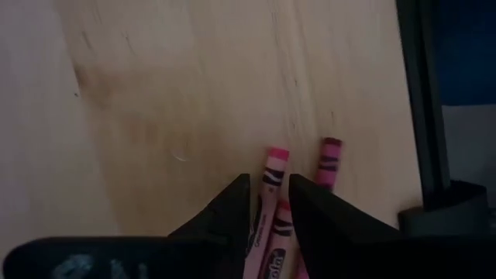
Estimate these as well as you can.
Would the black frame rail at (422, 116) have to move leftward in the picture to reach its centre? Yes
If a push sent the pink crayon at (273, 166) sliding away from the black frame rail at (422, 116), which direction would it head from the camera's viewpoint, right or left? Left
